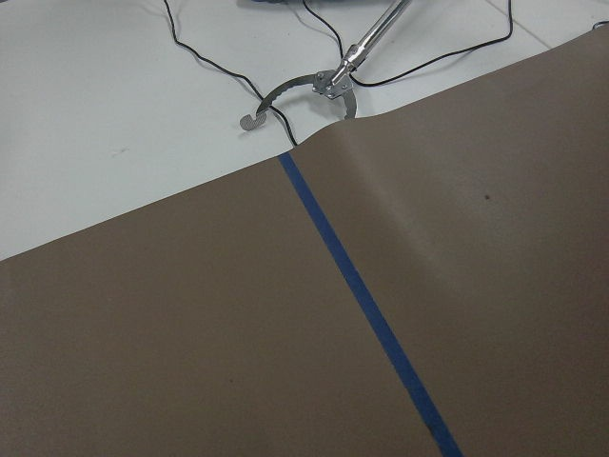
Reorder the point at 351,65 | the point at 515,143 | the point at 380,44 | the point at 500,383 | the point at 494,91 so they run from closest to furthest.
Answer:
1. the point at 500,383
2. the point at 515,143
3. the point at 494,91
4. the point at 351,65
5. the point at 380,44

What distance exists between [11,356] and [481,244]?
33.5 cm

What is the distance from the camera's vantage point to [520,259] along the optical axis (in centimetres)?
30.2

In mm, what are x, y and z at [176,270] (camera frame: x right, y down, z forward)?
(-94, 29, 325)

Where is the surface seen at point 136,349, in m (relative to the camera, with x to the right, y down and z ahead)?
(-0.113, 0.079, 0.296)

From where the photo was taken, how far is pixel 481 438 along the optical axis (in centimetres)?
24.4

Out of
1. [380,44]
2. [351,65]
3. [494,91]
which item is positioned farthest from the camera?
[380,44]

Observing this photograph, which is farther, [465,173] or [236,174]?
[236,174]

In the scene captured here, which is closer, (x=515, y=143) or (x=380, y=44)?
(x=515, y=143)

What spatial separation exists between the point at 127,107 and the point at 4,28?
1.145 feet

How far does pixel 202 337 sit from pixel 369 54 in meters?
0.47

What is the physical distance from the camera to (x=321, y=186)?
0.35 meters

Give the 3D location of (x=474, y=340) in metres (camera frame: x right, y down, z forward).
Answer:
(0.105, 0.068, 0.275)

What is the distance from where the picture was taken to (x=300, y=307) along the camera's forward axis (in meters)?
0.30

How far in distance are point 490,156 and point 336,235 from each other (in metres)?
0.14

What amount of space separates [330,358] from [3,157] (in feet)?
1.71

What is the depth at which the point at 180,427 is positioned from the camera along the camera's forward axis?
266 millimetres

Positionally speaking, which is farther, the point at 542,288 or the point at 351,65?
the point at 351,65

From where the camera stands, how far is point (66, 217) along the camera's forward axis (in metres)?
0.50

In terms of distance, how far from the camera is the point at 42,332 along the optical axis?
1.016 ft

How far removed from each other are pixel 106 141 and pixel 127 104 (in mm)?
70

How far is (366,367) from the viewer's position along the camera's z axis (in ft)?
0.90

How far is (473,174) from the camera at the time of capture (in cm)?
34.6
